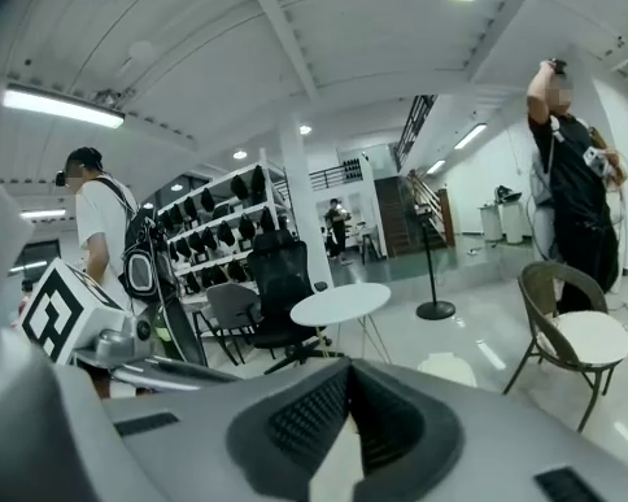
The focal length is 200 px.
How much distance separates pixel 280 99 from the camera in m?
2.311

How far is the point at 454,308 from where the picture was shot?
1.833 m

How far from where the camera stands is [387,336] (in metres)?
1.782

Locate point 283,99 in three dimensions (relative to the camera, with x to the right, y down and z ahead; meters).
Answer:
(-0.484, -2.025, 2.318)

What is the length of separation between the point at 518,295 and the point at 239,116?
4.297 metres

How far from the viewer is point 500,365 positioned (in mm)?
847

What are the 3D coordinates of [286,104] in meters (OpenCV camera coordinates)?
(-0.459, -2.022, 2.421)

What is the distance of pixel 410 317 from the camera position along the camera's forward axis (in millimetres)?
1994

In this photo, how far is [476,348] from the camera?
3.666 ft

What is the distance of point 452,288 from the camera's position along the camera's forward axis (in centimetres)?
233.4

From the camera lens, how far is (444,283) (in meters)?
2.369

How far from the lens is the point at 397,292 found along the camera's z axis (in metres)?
2.587

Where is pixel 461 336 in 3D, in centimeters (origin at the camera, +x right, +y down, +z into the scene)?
(129.1, 77.8, 134.6)

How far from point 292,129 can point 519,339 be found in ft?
12.159
